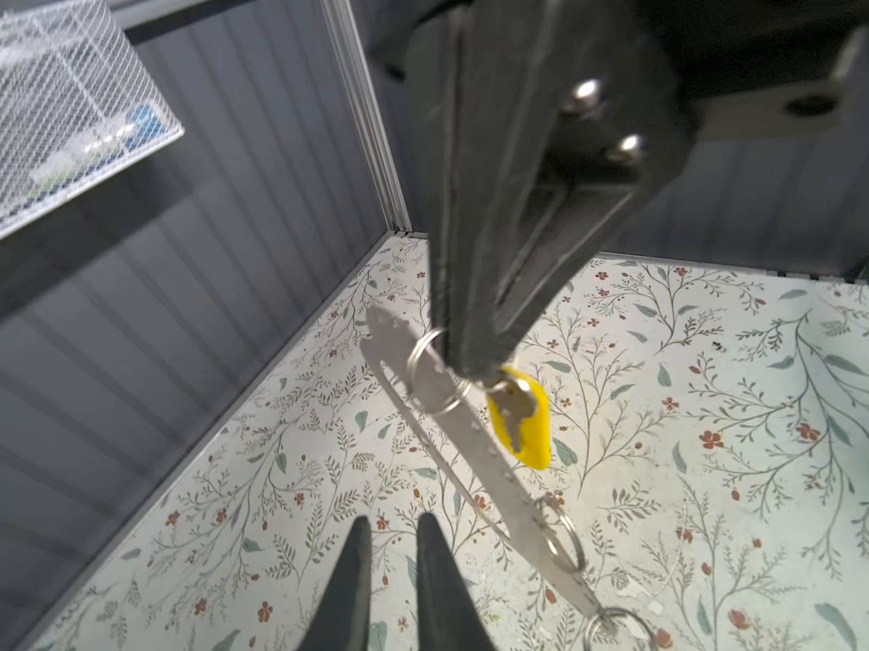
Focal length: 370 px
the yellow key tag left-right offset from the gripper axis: Right by 45 millimetres.
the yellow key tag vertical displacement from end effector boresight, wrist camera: Up by 11 millimetres.
